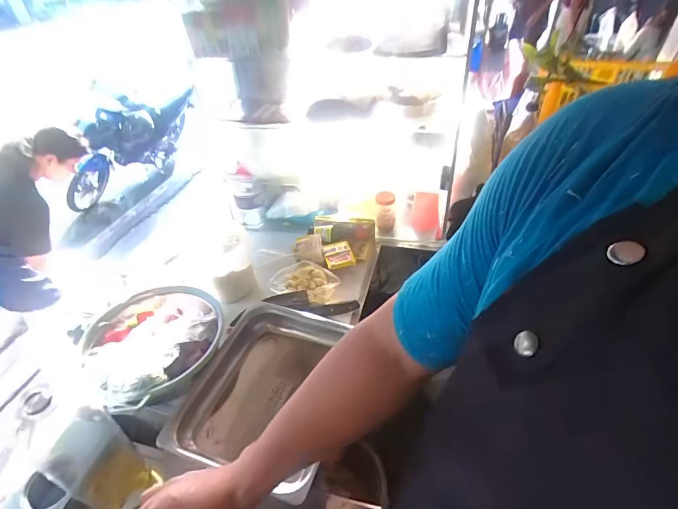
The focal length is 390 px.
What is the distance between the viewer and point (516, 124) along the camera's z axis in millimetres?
1369

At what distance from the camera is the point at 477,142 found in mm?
1035

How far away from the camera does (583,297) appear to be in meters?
0.20

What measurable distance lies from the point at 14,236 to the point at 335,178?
136.2 centimetres

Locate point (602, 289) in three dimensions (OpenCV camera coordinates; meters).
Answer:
(0.131, 0.018, 0.193)

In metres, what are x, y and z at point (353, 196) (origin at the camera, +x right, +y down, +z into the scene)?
(0.042, -0.171, 1.140)

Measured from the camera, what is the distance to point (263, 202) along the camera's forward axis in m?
1.17

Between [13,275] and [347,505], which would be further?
[13,275]

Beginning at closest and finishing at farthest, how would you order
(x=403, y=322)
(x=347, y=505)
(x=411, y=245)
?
(x=403, y=322) → (x=347, y=505) → (x=411, y=245)

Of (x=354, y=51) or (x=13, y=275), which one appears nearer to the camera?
(x=354, y=51)

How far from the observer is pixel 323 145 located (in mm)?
943

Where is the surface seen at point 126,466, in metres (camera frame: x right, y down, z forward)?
(-0.347, 0.347, 0.636)

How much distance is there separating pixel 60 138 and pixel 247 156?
93.5 centimetres

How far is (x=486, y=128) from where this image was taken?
1.06m

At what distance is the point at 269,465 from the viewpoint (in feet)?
1.40

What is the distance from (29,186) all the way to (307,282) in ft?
4.24

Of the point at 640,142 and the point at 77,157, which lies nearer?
the point at 640,142

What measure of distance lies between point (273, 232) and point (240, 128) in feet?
1.04

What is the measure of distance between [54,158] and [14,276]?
55.3 centimetres

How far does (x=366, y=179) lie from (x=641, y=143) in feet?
2.97

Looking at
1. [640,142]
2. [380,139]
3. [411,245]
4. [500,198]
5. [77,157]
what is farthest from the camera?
[77,157]

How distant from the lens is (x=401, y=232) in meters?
1.11

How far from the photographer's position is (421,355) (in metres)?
0.39
